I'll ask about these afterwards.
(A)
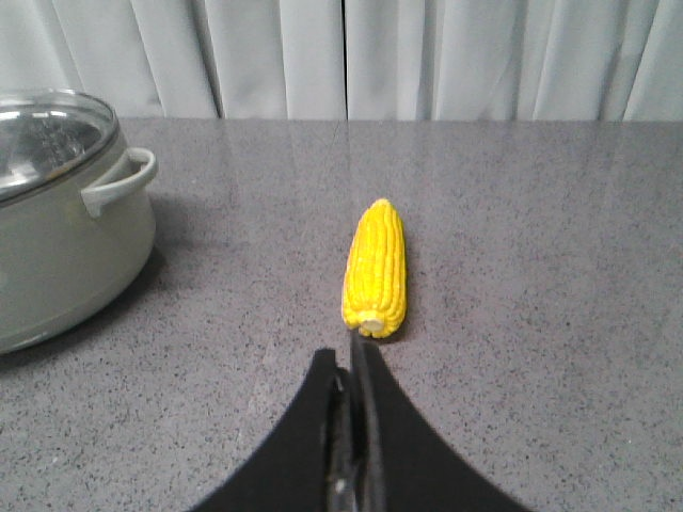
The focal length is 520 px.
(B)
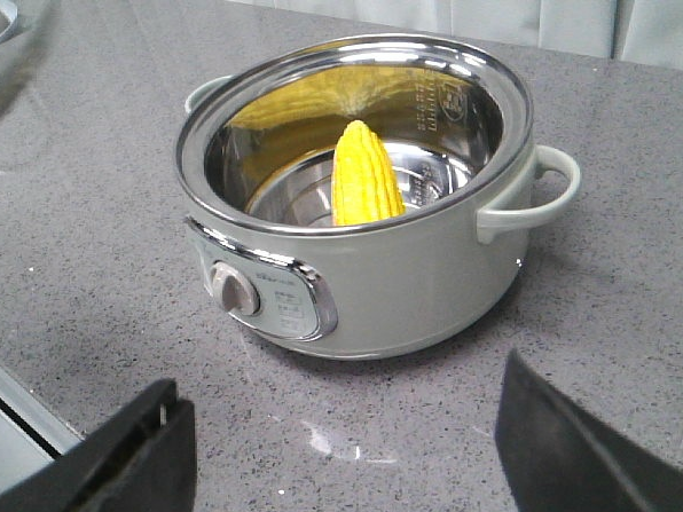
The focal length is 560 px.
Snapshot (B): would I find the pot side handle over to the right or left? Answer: Right.
